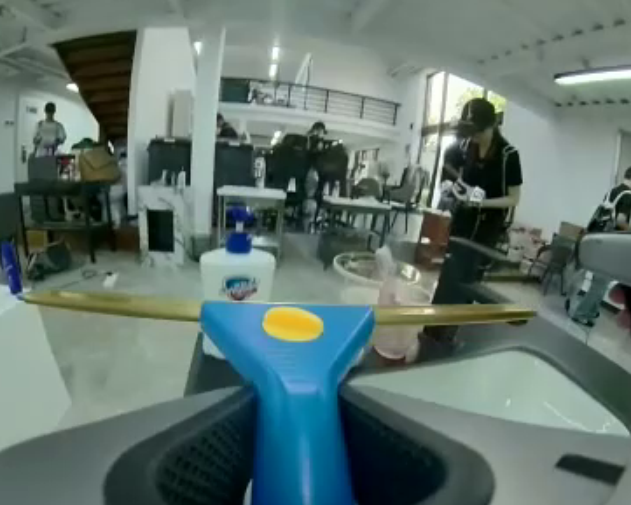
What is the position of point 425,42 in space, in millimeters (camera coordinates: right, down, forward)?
(1578, -2923, 3032)

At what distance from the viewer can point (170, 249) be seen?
2715 mm

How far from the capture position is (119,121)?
3.871 m

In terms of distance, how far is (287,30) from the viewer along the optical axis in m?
2.716

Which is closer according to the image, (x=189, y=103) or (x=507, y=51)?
(x=507, y=51)

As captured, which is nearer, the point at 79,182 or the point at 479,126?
the point at 479,126

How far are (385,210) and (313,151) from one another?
1221 millimetres

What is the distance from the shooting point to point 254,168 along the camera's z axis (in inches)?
131.87

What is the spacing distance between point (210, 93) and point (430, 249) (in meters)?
3.554

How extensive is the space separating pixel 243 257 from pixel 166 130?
4.692 meters

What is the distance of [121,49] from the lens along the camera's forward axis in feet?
8.798

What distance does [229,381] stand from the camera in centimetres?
32.0

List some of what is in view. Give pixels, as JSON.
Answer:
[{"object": "blade", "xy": [140, 310]}, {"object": "handle", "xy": [305, 481]}]

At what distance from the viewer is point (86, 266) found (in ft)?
7.806

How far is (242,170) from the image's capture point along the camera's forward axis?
3.315 meters

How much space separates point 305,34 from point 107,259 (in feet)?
12.158

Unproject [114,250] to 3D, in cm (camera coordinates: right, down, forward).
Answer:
(-263.5, -3.4, 293.2)

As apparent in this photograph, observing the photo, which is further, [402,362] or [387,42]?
[387,42]
